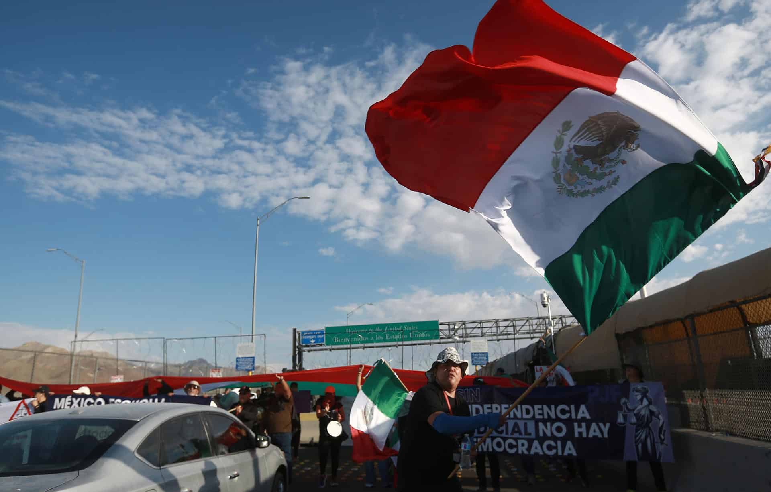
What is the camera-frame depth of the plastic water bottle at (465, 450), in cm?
372.1
